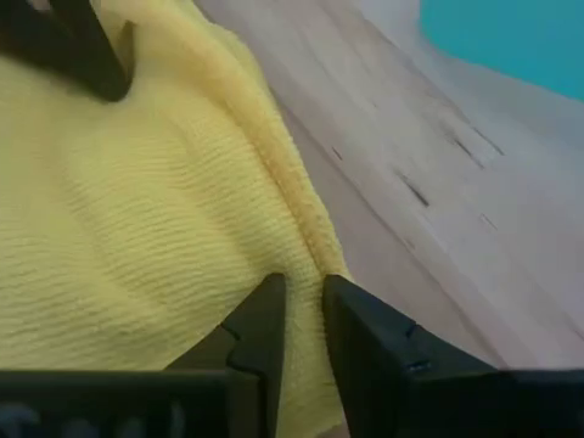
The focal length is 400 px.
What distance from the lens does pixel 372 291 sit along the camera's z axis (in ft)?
0.387

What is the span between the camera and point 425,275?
0.398 feet

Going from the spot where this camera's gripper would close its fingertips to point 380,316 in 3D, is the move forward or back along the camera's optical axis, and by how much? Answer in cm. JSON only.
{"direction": "back", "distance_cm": 3.1}

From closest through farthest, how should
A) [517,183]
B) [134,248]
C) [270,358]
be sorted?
[270,358]
[134,248]
[517,183]

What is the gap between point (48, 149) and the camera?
0.104 meters

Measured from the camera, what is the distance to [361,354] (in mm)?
75

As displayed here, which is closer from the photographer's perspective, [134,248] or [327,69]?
[134,248]

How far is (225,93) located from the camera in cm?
11.1

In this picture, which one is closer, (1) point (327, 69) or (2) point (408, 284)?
(2) point (408, 284)

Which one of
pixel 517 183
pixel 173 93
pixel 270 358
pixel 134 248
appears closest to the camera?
pixel 270 358

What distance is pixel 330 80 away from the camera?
0.480 ft

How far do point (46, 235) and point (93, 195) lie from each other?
16mm

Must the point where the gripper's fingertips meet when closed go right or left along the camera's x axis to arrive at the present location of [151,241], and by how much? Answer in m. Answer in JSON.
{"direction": "left", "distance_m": 0.038}

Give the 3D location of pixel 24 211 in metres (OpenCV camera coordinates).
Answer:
(-0.064, -0.002, 0.090)

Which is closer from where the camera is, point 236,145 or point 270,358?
point 270,358

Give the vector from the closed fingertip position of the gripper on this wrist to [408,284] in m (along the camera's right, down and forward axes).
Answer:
(0.031, 0.000, 0.010)

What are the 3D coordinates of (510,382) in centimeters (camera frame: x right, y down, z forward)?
(2.0, 1.5, 3.8)

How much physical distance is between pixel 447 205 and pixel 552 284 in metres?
0.038

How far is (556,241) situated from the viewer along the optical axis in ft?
0.425

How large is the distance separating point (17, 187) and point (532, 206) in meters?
0.151

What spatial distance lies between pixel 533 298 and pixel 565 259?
1.8cm

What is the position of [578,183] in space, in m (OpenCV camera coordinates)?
(0.096, -0.012, 0.138)

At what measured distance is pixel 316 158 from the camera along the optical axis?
0.133 metres

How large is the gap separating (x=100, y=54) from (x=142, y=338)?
83 millimetres

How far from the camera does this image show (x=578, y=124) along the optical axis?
14.8 cm

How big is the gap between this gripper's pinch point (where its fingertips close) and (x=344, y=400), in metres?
0.032
